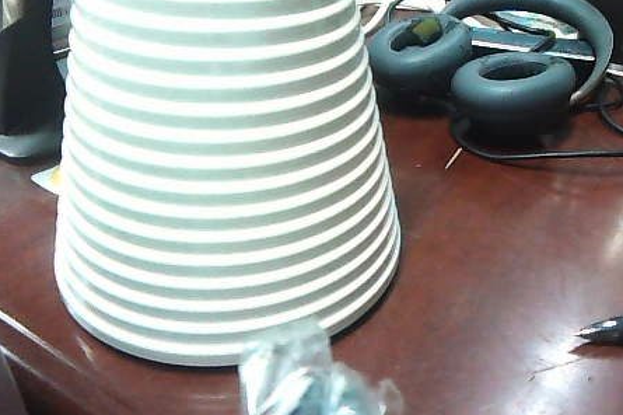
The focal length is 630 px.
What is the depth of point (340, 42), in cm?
25.7
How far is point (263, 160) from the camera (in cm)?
24.7
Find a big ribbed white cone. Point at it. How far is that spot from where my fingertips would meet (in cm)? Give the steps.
Where the fingertips would meet: pixel (327, 402), depth ≈ 9.5 cm
Big ribbed white cone: pixel (217, 90), depth ≈ 23.3 cm
Forward = object depth − fingertip depth = 23.3 − 9.5 = 13.8 cm
Right of the fingertips ≈ -5.4 cm
Down from the fingertips ≈ -5.9 cm
Straight-line distance = √(forward² + right² + down²) = √(13.8² + (-5.4)² + (-5.9)²) = 16.0 cm
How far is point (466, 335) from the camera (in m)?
0.295
